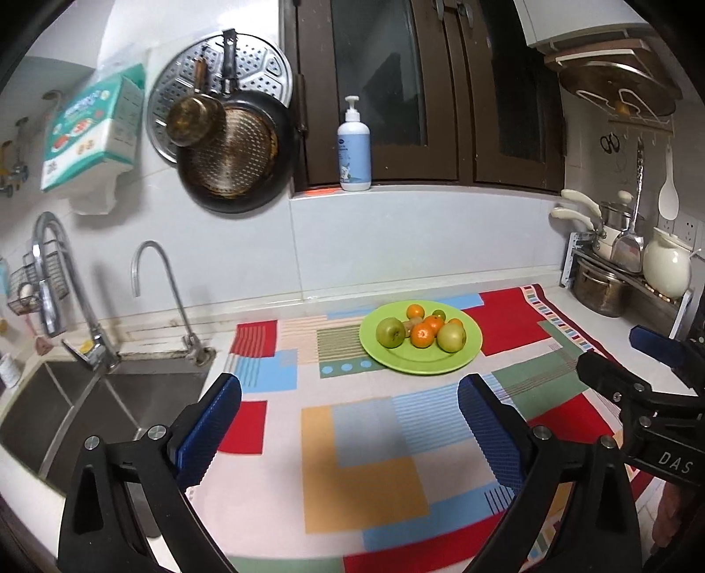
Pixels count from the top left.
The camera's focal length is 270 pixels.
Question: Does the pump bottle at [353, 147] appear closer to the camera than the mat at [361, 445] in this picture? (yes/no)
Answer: no

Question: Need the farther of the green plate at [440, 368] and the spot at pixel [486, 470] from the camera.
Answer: green plate at [440, 368]

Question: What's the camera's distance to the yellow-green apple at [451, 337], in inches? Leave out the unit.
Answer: 16.0

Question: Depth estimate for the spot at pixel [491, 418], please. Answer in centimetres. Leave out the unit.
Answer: 7.8

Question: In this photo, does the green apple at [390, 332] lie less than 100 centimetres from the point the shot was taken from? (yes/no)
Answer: yes

